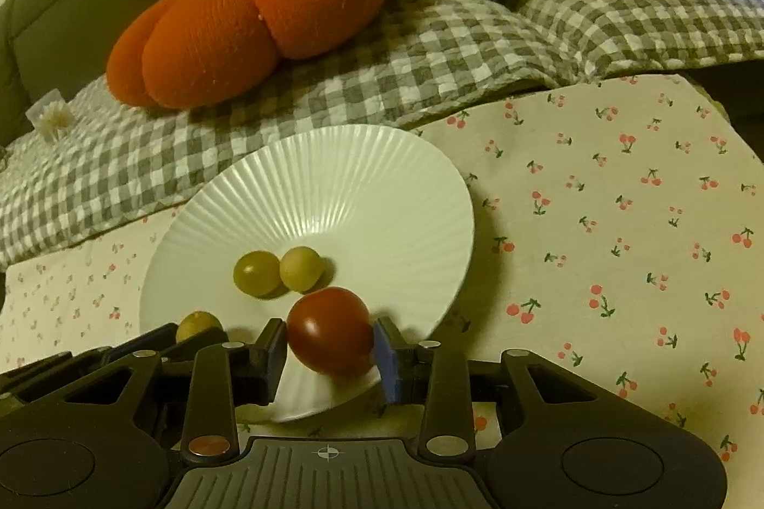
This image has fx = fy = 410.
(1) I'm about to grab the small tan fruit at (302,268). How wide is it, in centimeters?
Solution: 2.6
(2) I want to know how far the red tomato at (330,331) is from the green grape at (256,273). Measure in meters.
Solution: 0.118
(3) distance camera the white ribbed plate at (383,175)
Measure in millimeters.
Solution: 258
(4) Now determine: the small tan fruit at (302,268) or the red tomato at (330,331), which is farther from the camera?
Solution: small tan fruit
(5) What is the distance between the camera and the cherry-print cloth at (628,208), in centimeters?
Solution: 19.8
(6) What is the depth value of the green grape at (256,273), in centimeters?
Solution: 24.5
